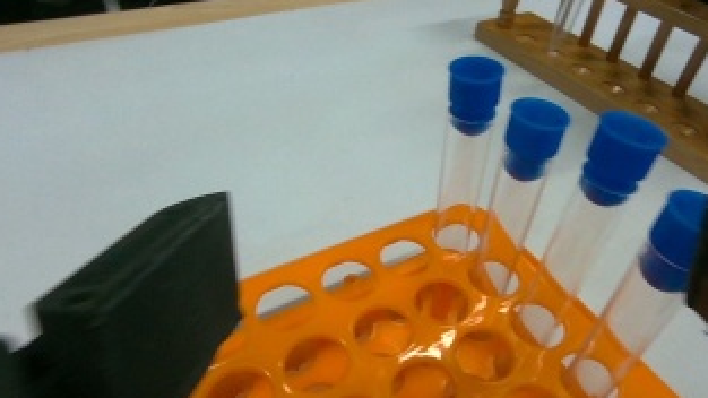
1. To get to the blue cap at (627,145), does the orange rack at (390,371) need to travel up or down in the frame? Format: JSON
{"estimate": "up"}
2. With the blue cap at (627,145) as reference, answer right or left: where is the orange rack at (390,371) in the image? Format: JSON
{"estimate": "left"}
3. right or left: where does the orange rack at (390,371) have to go to get to the blue-capped test tube at (537,125)? Format: JSON
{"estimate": "right"}
4. To place the orange rack at (390,371) at the blue-capped test tube at (537,125), would a person move it down or up in the picture? Format: JSON
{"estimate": "up"}
5. Is the blue cap at (627,145) narrow enough relative to a 30 mm gripper opening? Format: JSON
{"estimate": true}
